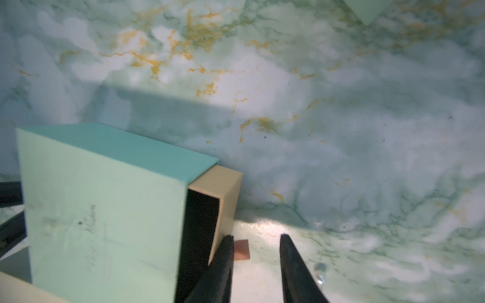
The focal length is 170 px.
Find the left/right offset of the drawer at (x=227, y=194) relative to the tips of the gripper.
Left by 1.2cm
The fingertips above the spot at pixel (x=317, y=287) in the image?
Yes
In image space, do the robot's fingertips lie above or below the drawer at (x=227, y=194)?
Below
